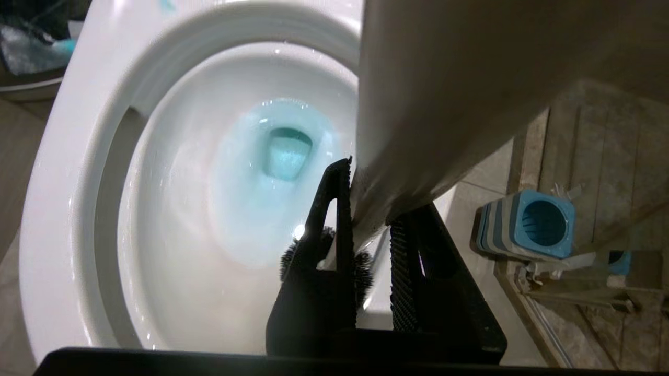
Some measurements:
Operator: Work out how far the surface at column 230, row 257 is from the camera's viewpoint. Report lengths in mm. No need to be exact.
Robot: 394
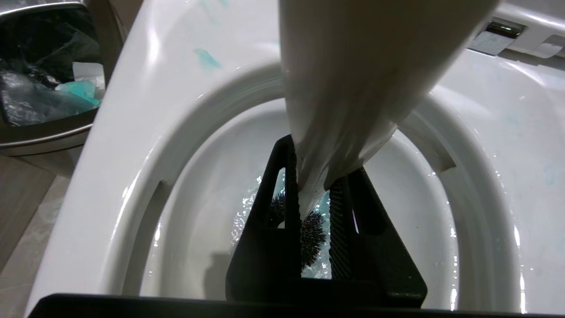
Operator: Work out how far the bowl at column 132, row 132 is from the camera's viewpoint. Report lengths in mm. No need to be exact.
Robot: 203
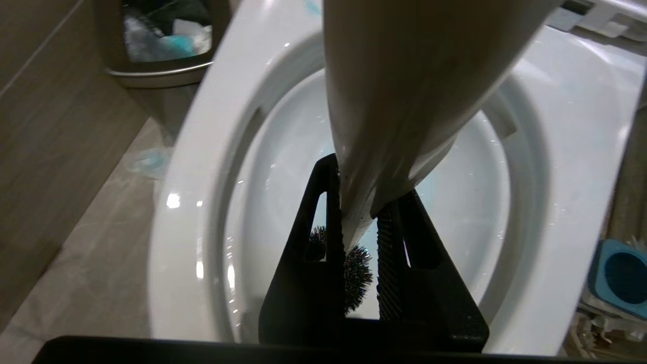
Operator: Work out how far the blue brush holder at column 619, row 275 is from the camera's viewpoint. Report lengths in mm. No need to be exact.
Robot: 515
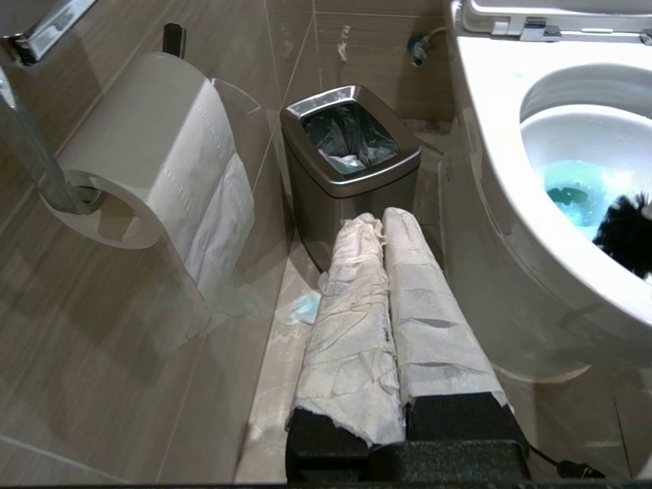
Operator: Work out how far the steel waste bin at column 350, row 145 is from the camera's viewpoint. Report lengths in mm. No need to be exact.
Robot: 852
